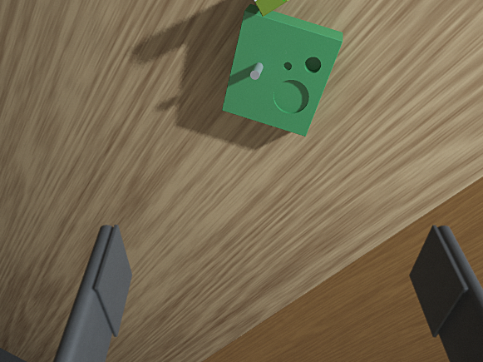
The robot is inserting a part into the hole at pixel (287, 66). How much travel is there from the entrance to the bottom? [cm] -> 0.3
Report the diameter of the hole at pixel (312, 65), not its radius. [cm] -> 1.5
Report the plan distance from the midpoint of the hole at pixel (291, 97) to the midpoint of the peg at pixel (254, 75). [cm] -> 4.1
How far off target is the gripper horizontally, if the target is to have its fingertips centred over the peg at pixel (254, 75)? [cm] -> 6.5
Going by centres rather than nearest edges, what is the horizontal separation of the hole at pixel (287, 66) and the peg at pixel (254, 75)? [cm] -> 2.6
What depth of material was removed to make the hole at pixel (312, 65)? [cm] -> 0.9
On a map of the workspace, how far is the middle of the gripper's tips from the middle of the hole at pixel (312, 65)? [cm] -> 3.9
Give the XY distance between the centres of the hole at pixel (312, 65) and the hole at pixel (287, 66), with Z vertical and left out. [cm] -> 2.3
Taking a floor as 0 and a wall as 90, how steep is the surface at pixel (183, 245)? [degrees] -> 0
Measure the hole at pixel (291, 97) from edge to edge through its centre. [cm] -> 3.4
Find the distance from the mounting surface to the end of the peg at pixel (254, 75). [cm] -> 2.2
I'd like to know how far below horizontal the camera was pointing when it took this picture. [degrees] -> 54
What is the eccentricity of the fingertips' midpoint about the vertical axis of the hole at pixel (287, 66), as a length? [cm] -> 4.7
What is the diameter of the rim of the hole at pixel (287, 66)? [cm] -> 0.8
